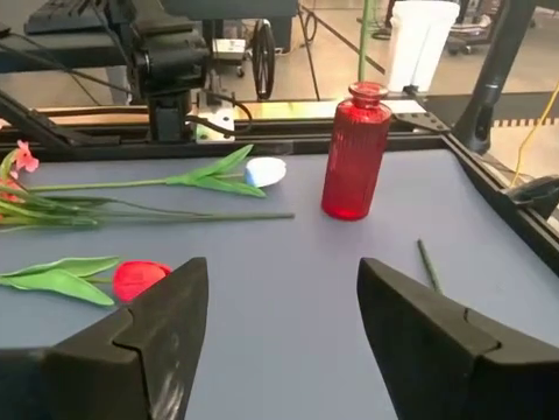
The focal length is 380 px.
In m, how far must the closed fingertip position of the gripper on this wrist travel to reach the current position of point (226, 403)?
0.17

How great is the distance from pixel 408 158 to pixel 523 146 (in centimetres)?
238.7

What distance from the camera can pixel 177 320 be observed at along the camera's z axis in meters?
0.07

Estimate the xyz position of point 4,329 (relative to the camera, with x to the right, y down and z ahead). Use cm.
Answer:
(-21.0, 9.1, 26.8)

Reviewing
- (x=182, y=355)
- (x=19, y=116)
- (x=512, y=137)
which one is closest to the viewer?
(x=182, y=355)

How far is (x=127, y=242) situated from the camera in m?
0.35

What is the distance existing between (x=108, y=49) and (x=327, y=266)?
0.64 m

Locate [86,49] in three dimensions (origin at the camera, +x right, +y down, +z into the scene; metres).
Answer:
(-0.374, -0.310, 0.702)

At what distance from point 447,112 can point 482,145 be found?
17.19 inches

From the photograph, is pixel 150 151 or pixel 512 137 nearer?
pixel 150 151

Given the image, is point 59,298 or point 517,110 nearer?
point 59,298

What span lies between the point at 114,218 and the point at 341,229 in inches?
9.20

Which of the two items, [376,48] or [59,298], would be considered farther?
[376,48]

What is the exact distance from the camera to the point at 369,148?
35.3 cm

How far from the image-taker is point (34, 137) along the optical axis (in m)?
0.44

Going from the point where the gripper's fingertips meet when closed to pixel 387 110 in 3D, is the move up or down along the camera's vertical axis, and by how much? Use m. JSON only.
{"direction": "up", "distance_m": 0.110}

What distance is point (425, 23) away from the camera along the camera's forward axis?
2.82 m

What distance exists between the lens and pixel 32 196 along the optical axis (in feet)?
1.17

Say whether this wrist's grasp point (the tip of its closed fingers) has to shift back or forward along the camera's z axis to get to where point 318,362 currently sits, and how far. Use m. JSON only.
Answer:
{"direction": "forward", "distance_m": 0.159}

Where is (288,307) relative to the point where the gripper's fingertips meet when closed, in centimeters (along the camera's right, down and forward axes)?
(0.4, 5.9, 19.6)

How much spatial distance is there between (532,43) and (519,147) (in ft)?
8.82

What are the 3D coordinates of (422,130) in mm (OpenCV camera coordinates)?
(198, -111, 542)

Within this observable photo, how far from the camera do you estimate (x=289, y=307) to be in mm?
306

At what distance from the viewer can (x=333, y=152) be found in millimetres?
365

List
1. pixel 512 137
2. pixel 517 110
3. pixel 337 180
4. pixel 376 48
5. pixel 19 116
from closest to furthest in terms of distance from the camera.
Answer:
pixel 337 180 → pixel 19 116 → pixel 512 137 → pixel 517 110 → pixel 376 48

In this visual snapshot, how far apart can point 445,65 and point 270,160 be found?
3816 mm

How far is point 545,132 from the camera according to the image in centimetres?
267.5
